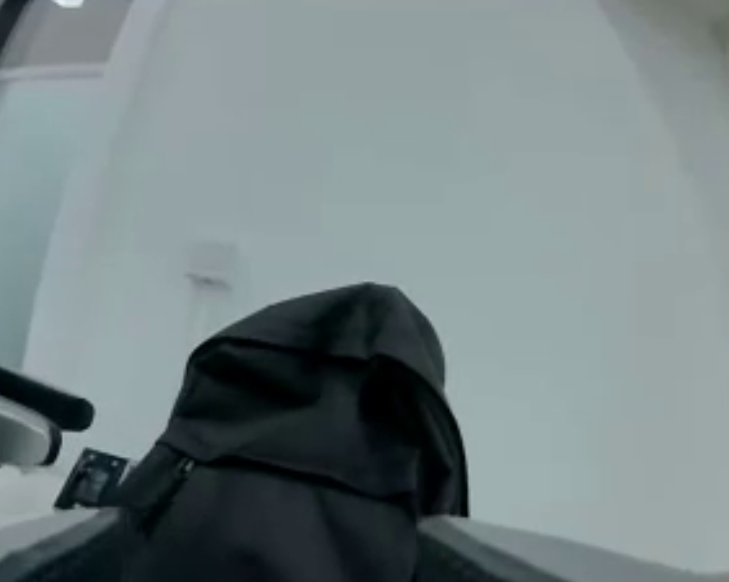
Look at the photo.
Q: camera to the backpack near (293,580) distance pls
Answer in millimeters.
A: Approximately 184 millimeters.
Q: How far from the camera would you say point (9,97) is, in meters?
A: It's 1.028 meters away.
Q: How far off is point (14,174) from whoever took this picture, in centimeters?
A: The depth is 98.0 centimeters.
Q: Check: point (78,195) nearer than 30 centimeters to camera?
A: No.
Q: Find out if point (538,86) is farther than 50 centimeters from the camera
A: Yes.
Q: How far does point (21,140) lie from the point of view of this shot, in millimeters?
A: Its depth is about 1005 millimeters.
